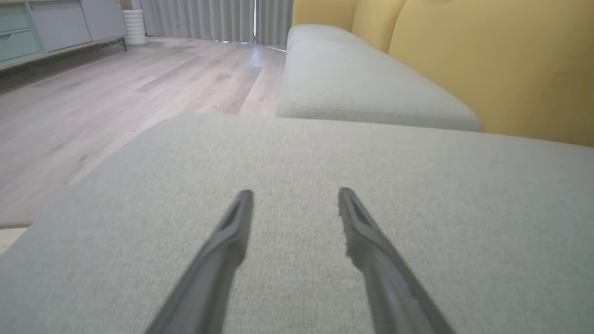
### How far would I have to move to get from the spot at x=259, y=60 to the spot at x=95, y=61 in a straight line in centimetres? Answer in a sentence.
Between the spot at x=259, y=60 and the spot at x=95, y=61, the distance is 149.1 cm.

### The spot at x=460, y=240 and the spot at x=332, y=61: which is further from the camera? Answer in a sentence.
Checking the spot at x=460, y=240 against the spot at x=332, y=61, the farther from the camera turns out to be the spot at x=332, y=61.

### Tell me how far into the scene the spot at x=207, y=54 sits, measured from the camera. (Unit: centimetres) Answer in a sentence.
The camera sees the spot at x=207, y=54 at a depth of 259.4 cm.

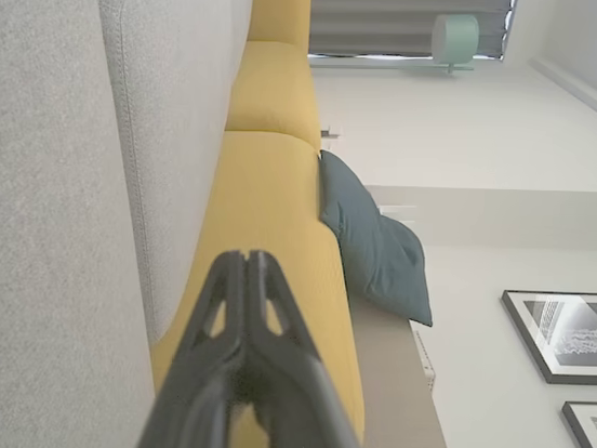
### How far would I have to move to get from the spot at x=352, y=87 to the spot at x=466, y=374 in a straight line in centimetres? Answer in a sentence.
Between the spot at x=352, y=87 and the spot at x=466, y=374, the distance is 206.3 cm.

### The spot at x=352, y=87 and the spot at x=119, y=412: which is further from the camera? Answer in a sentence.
Checking the spot at x=352, y=87 against the spot at x=119, y=412, the farther from the camera turns out to be the spot at x=352, y=87.

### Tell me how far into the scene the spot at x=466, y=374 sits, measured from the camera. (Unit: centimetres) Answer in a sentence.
The camera sees the spot at x=466, y=374 at a depth of 166.1 cm.

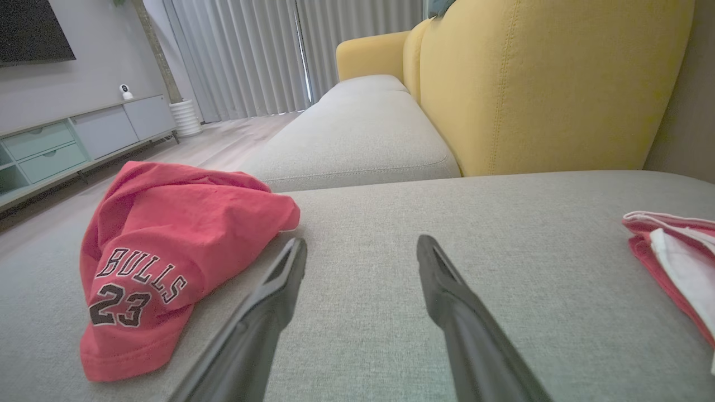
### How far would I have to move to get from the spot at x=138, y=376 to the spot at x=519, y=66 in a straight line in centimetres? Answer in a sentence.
Between the spot at x=138, y=376 and the spot at x=519, y=66, the distance is 58.8 cm.

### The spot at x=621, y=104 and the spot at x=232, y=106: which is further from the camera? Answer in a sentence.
Checking the spot at x=621, y=104 against the spot at x=232, y=106, the farther from the camera turns out to be the spot at x=232, y=106.

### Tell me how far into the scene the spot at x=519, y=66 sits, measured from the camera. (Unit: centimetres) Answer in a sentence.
The camera sees the spot at x=519, y=66 at a depth of 42.2 cm.

